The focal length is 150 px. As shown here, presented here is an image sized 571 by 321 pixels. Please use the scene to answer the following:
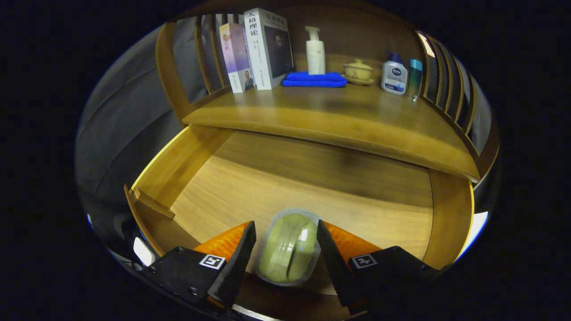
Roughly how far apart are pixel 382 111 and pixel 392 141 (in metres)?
0.082

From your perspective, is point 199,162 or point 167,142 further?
point 167,142

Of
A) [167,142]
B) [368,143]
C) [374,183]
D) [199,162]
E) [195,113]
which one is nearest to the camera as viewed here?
[368,143]

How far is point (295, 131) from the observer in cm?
14.0

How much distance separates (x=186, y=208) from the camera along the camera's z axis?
205mm

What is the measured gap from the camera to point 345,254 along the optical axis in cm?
7.6

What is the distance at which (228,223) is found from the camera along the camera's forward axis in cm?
18.4

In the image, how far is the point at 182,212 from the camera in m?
0.198

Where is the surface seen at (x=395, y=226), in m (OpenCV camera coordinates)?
(0.148, 0.096, 0.148)

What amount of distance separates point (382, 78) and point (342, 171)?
10.92 inches

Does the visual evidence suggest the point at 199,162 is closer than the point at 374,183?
No

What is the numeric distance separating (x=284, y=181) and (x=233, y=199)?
0.089m

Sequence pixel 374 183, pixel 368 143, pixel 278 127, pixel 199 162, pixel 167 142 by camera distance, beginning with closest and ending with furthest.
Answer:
pixel 368 143 < pixel 278 127 < pixel 374 183 < pixel 199 162 < pixel 167 142

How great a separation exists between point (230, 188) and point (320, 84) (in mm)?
279

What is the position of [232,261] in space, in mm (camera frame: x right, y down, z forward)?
(-37, 70, 68)

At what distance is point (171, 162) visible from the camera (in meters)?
0.210

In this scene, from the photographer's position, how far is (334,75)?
0.235 meters

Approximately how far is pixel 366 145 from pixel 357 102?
0.383 feet

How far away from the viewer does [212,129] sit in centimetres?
27.9

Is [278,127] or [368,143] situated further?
[278,127]

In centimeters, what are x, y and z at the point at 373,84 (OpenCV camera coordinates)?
(22.1, -25.1, 27.9)

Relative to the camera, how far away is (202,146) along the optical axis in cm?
26.9

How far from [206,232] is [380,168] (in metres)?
0.305
